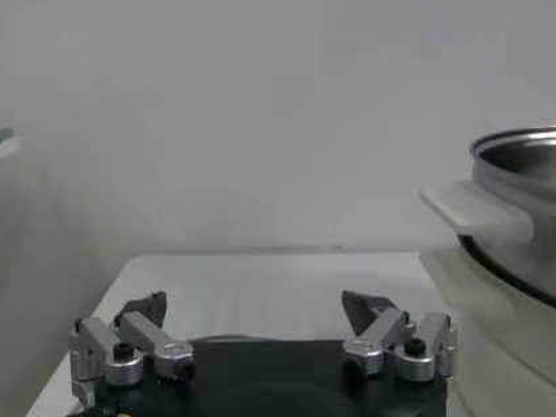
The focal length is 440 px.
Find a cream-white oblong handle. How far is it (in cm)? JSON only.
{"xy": [476, 213], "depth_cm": 28.7}
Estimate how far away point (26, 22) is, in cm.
64.1
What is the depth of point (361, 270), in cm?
61.9
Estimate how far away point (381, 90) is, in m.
0.614
